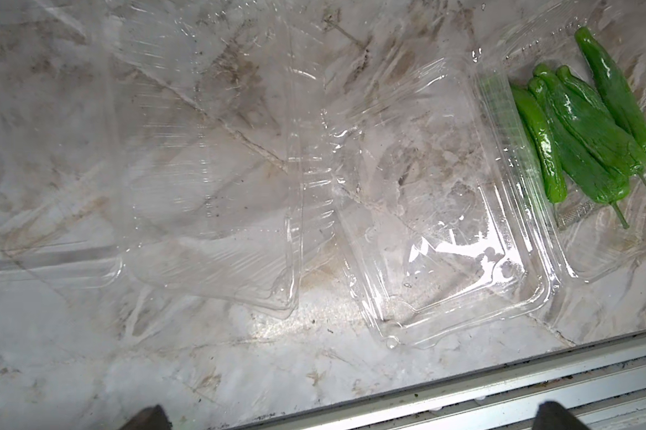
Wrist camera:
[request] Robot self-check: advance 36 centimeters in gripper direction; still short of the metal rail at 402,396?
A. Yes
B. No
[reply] B
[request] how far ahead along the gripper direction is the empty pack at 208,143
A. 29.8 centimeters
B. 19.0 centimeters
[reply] B
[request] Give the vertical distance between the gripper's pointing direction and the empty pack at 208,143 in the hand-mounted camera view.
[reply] 1.0 centimeters up
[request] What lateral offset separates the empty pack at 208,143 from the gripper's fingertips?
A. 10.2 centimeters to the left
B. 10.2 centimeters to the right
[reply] A
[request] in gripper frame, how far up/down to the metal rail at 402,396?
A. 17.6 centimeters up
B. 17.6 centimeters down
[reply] B
